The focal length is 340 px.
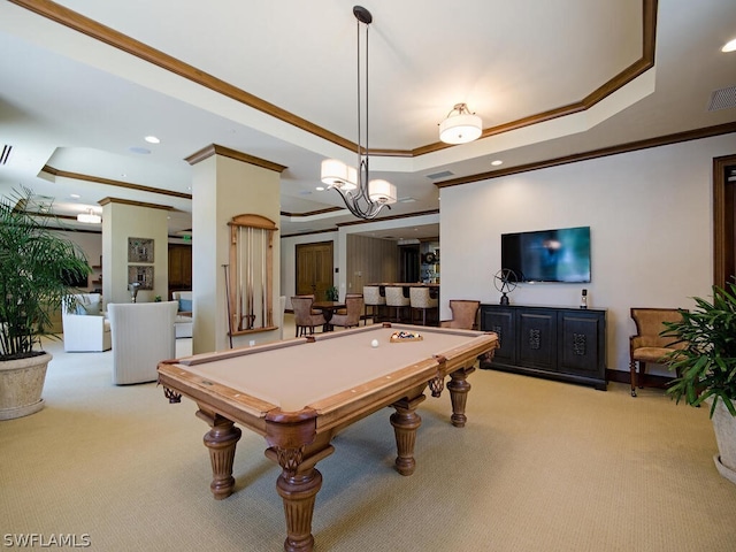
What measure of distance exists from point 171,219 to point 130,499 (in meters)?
8.73

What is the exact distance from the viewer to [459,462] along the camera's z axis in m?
2.35

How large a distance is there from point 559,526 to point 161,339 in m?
4.29

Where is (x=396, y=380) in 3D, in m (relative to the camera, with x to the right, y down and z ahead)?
(0.14, 0.52, 1.72)

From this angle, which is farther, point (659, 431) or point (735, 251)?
point (735, 251)

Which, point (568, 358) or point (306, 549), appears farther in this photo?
point (568, 358)

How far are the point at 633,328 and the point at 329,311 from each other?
16.4 feet

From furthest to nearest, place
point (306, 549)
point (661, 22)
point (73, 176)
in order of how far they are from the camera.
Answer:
point (73, 176)
point (661, 22)
point (306, 549)

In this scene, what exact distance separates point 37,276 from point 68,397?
4.57 ft

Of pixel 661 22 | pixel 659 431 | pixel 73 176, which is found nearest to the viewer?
pixel 661 22

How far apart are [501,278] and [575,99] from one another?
2.38 metres

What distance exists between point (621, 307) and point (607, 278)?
373 mm

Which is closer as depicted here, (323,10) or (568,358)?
(323,10)

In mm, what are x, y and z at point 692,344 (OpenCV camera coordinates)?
(2218, 467, 2332)

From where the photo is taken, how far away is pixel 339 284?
10.5 meters

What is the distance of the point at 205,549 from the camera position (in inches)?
62.9

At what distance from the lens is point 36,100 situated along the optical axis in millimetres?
3068

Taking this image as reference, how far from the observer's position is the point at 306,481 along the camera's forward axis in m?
1.49

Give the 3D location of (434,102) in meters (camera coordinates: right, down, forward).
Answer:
(0.71, -1.85, 3.65)

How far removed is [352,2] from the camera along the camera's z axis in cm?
233

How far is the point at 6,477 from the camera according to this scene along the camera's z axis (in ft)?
7.09

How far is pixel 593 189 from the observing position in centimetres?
432

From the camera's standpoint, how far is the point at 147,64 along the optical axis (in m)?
2.86
